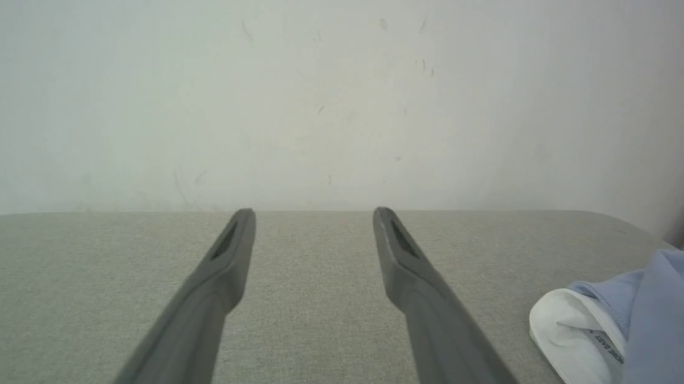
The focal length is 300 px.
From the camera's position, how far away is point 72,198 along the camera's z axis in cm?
49.9

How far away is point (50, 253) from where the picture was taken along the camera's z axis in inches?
11.57

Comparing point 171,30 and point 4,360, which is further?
point 171,30

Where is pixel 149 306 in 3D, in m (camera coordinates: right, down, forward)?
(-0.159, 0.095, 0.247)

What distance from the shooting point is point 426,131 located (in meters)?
0.556

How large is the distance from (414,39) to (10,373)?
1.848ft

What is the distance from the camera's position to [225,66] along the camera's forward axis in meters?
0.436

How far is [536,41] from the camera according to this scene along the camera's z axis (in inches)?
19.74

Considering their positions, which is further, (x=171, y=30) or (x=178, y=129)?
(x=178, y=129)

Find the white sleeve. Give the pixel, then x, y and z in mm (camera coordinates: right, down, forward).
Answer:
(575, 341), at (193, 124, 260)

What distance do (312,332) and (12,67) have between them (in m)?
0.549

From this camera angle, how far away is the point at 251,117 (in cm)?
48.7

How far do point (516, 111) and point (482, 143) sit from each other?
0.083 m

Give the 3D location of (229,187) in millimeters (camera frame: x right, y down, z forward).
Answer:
(-204, -7, 544)

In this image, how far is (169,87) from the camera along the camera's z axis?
438 millimetres

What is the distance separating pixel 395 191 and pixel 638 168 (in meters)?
0.591

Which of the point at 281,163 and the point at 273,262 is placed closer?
the point at 273,262

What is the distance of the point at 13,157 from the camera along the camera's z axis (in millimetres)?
445
